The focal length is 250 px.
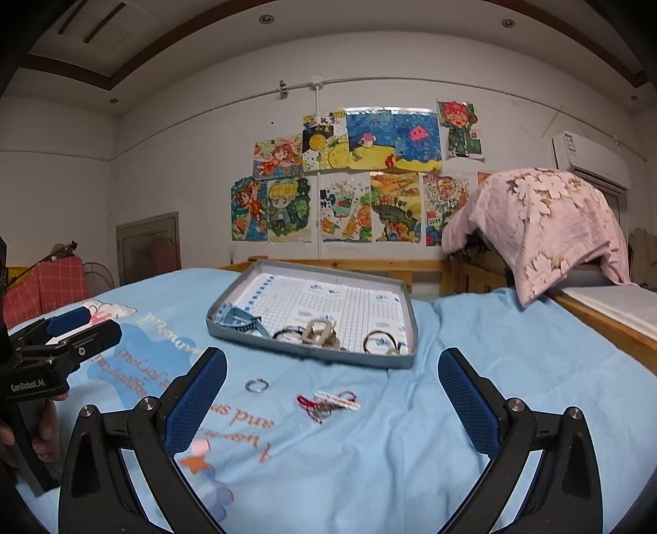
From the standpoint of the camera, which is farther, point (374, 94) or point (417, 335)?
point (374, 94)

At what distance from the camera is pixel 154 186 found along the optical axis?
1.505m

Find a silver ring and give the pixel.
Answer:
(257,385)

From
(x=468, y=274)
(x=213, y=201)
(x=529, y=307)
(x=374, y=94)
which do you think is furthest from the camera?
(x=213, y=201)

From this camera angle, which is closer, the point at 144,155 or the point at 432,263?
the point at 432,263

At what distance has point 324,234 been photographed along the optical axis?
132.1 centimetres

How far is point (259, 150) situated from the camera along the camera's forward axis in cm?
130.6

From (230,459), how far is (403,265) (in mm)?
1168

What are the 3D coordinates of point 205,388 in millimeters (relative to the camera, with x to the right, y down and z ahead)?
(-47, 42, 80)

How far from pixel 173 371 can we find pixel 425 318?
1.517 feet

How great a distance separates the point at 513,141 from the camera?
1005 mm

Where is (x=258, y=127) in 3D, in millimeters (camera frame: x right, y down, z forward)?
(-436, -899, 1284)

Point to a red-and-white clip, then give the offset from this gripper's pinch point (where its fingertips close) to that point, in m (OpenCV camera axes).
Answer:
[331,403], offset (0.000, 0.109, 0.139)

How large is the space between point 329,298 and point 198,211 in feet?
4.426

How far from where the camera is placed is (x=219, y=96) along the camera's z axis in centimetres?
129.0

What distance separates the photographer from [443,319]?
446 mm

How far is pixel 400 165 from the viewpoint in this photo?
3.862ft

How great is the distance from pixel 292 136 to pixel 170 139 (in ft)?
3.384

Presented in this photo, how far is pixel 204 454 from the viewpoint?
0.545 ft
